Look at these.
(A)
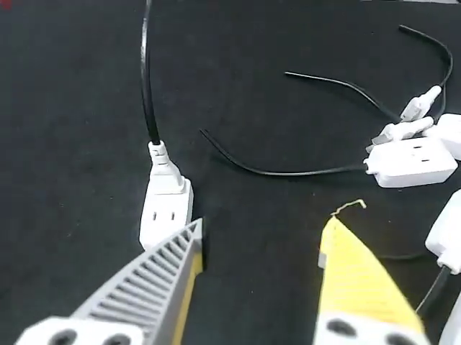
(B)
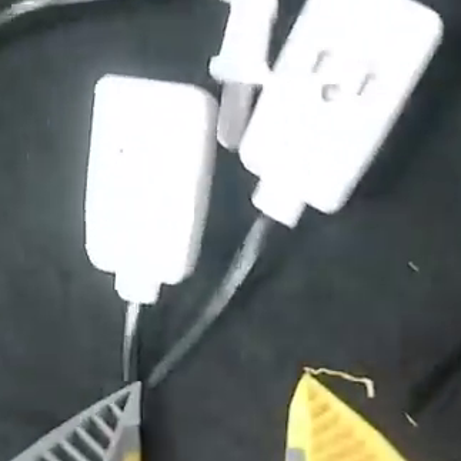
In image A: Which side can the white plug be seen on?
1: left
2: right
2
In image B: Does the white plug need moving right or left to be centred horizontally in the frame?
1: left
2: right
2
